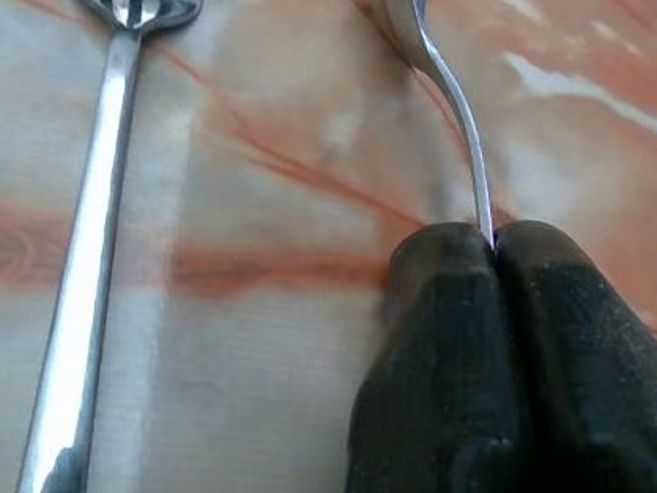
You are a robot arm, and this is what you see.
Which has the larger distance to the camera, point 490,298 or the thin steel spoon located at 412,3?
The thin steel spoon located at 412,3
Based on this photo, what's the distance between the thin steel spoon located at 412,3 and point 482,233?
Approximately 5.2 cm
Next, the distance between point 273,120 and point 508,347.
Approximately 6.0 cm
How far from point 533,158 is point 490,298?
Approximately 5.9 cm
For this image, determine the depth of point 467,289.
Approximately 8.2 cm
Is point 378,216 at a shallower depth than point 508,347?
No
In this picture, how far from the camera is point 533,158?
Approximately 12.8 cm
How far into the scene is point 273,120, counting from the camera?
Approximately 11.0 cm
